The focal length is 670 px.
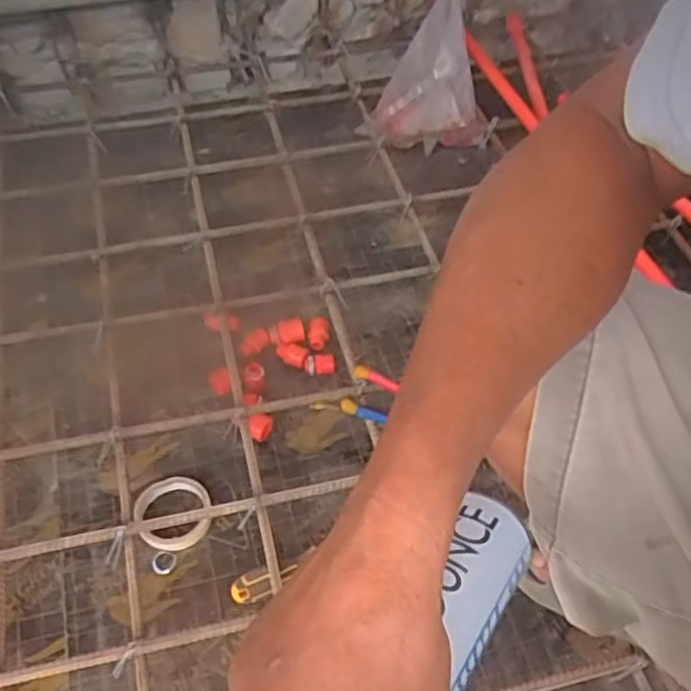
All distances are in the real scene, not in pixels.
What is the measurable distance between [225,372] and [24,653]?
42.0cm

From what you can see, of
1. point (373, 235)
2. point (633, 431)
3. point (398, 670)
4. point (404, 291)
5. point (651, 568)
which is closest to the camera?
point (398, 670)

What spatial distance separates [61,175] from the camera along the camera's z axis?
1.19 m

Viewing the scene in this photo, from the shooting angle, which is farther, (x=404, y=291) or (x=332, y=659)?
(x=404, y=291)

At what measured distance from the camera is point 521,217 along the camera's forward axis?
13.39 inches

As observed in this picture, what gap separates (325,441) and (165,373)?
0.26m

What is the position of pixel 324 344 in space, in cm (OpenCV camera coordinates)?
(-3.1, 0.2, 96.8)

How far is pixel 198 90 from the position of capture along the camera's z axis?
1.35m

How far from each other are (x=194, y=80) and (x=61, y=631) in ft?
3.38

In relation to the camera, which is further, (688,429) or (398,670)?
(688,429)

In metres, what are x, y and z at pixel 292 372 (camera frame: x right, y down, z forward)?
(-0.075, 0.040, 0.940)

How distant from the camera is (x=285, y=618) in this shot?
264 mm

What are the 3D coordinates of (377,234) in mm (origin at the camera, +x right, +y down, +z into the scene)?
(52, -184, 1186)

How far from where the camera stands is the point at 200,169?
1.11 metres

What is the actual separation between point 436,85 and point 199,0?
446 millimetres

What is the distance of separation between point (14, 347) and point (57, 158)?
0.43 m

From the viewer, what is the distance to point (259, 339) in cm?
94.8

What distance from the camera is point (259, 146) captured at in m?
1.29

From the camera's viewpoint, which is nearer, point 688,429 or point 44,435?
point 688,429

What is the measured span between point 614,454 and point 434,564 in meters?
0.19

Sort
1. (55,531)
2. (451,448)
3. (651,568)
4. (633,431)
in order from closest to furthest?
(451,448), (633,431), (651,568), (55,531)

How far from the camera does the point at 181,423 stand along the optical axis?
79.8cm

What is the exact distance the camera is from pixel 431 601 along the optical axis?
250 mm
